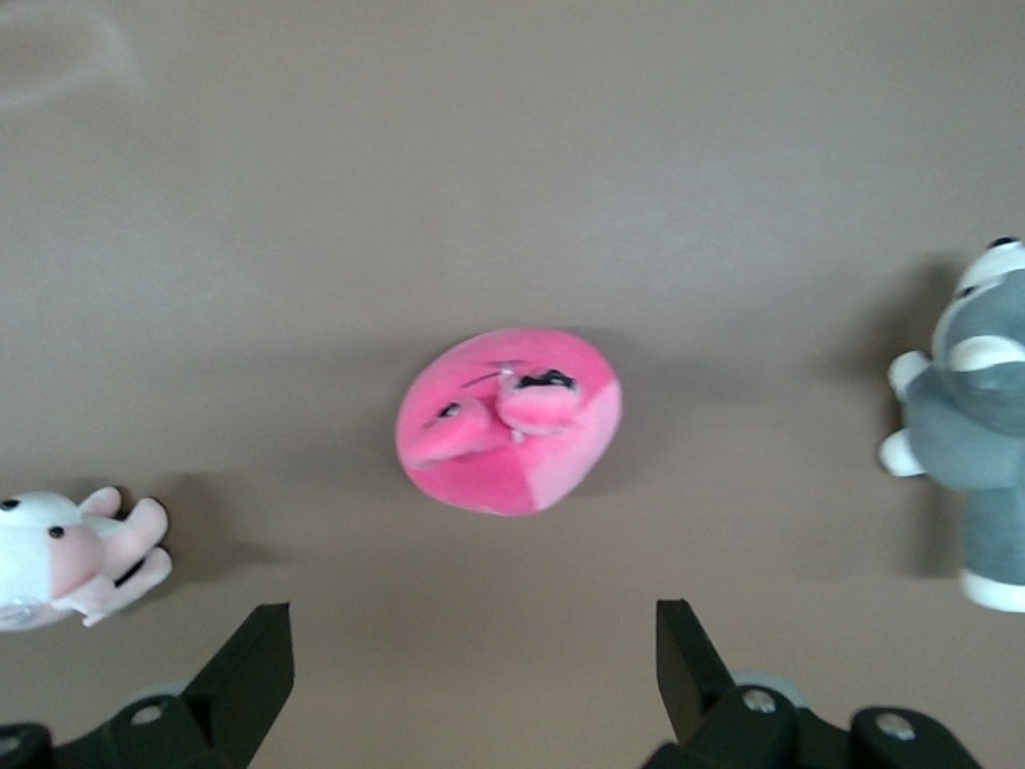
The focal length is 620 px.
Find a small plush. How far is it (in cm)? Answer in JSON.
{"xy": [510, 417], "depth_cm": 40.1}
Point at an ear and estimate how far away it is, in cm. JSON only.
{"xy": [457, 431], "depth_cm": 39.1}
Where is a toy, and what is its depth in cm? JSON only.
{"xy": [963, 399], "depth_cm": 43.1}
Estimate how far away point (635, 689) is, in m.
0.62
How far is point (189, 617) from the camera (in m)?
0.66
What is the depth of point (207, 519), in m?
0.64
